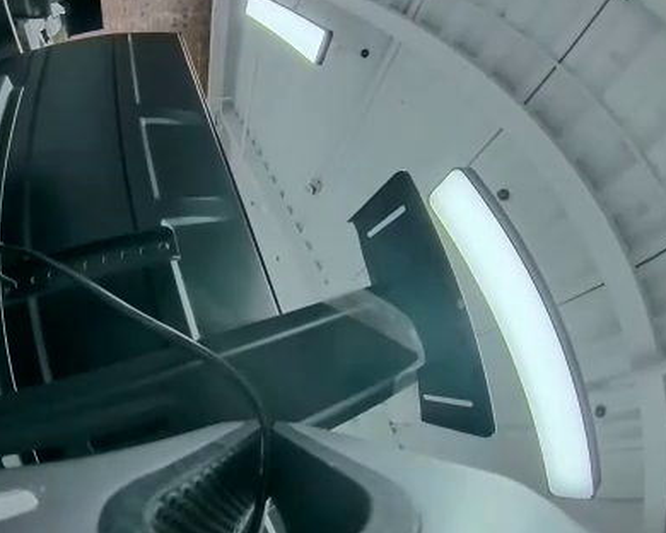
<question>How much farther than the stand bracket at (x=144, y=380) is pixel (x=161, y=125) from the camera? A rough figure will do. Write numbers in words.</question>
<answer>Seventeen centimetres</answer>
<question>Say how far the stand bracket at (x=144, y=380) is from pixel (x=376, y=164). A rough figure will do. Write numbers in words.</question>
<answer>One hundred seventy centimetres</answer>
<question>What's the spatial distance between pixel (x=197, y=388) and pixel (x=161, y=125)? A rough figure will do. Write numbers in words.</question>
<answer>Thirty-two centimetres</answer>
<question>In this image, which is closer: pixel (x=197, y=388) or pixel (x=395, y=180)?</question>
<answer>Pixel (x=197, y=388)</answer>
